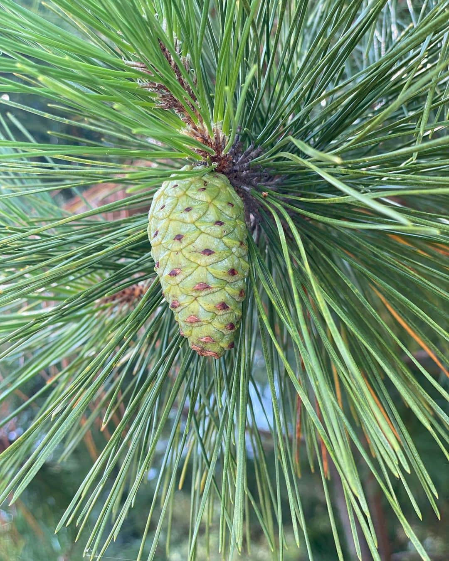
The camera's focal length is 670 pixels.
How far is it from the surface at column 200, row 268 over to the surface at column 232, row 309? Roughly is fine.
around 2 centimeters

Report the point-to-point distance between the green pine cone located at column 200, row 258 and the surface at column 215, row 210. Roughly is fine.
around 2 centimeters

How far from the camera would you say the green pine cone is? Roughly is fine.
around 29 centimeters

Depth estimate for the surface at column 215, row 210, please. Roughly is fine.
around 29 centimeters

The surface at column 232, row 309 is how far from the camera? Roughly is fine.
around 29 centimeters

Does the surface at column 75, row 6 sit beyond the 11 centimeters mark from the camera? True or false?
true

